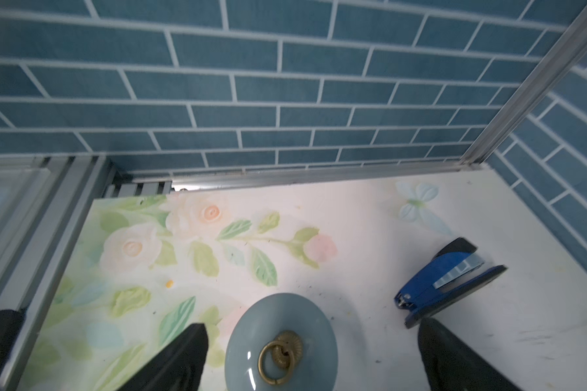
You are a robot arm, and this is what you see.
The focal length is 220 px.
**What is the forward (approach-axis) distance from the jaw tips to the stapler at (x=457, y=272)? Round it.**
16 centimetres

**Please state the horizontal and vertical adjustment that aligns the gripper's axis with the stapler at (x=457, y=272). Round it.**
20 centimetres to the right, 12 centimetres down

